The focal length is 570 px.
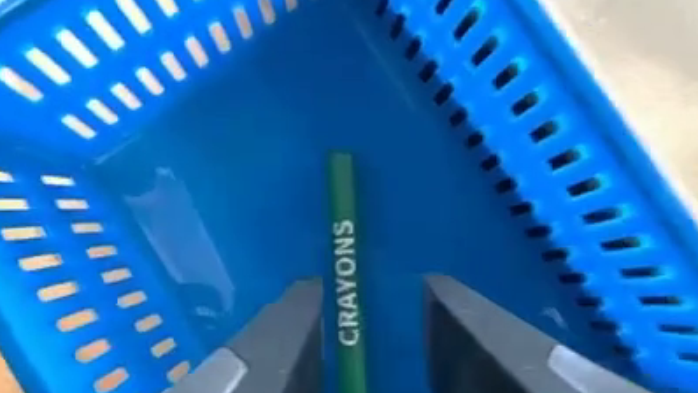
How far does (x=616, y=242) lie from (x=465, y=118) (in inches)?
1.78

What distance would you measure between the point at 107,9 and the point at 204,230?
0.06m

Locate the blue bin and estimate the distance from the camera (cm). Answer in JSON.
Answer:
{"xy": [595, 262], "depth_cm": 12.9}

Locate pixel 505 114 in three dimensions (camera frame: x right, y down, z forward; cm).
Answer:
(3.4, -1.8, 12.6)

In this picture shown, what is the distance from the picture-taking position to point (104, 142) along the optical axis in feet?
0.48

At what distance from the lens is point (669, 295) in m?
0.11

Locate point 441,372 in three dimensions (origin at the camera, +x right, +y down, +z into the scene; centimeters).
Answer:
(1.5, 2.8, 9.2)

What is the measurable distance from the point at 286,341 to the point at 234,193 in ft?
0.27

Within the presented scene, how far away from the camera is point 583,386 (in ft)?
0.21

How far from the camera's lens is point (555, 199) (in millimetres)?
129

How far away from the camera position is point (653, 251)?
0.11m

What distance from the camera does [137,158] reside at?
14.9cm

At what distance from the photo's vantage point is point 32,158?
0.416ft

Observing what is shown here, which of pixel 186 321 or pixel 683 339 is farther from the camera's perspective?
pixel 186 321

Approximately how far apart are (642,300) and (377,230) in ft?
0.21

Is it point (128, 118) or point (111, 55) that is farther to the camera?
point (128, 118)

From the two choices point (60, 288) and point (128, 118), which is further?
point (128, 118)

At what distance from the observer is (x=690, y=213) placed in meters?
0.10
